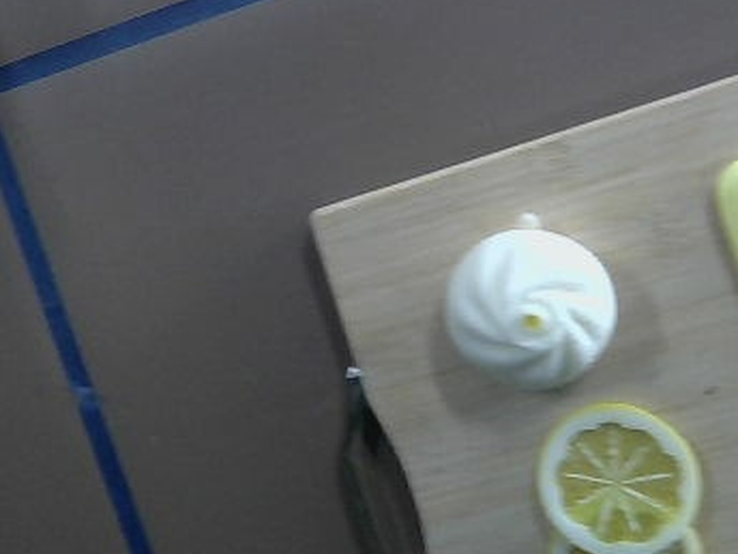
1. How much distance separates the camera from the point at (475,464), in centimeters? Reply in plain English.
Measured from the camera, the point at (475,464) is 38.6 centimeters away.
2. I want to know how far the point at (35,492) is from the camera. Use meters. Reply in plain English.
The point at (35,492) sits 0.427 meters from the camera.
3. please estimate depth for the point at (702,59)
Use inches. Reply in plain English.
Looking through the camera, the point at (702,59) is about 14.6 inches away.
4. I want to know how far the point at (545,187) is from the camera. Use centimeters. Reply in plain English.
Seen from the camera, the point at (545,187) lies at a depth of 37.0 centimeters.
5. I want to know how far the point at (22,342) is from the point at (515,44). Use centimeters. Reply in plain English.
Straight-line distance, the point at (22,342) to the point at (515,44): 23.6 centimeters.
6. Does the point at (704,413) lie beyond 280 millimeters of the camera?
yep
